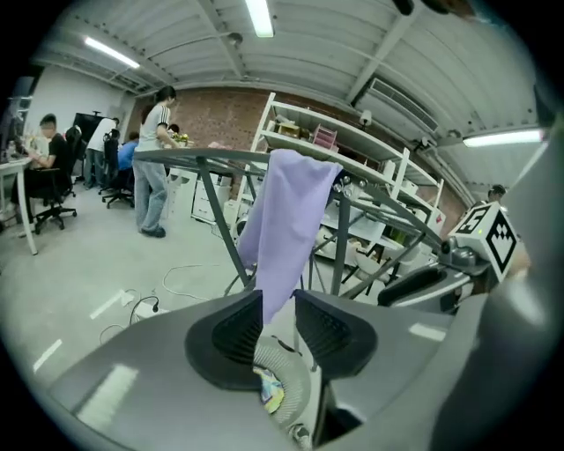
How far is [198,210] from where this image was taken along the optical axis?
6.121 ft

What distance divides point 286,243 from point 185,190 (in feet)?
6.38

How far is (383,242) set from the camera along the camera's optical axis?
5.716 ft

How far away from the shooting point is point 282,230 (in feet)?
0.80

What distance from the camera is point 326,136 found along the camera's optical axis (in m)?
1.37

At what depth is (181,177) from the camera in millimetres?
1583

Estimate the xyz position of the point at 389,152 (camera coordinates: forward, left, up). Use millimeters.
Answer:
(1406, -1530, 1016)

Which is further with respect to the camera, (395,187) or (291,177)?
(395,187)

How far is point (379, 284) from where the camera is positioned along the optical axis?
1.65 meters

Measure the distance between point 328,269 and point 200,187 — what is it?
7.137ft

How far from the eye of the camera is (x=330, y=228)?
5.713ft

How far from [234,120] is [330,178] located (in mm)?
2648

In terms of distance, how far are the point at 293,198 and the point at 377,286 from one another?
83.93 inches

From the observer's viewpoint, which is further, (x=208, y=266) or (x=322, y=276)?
(x=322, y=276)

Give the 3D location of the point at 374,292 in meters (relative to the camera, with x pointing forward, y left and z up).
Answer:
(1.415, -1.220, -0.862)

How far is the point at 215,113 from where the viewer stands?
6.316 ft

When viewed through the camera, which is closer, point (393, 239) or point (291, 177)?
point (291, 177)

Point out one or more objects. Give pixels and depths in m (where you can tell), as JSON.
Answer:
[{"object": "basket", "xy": [286, 369]}, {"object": "garment", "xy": [286, 228], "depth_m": 0.243}]
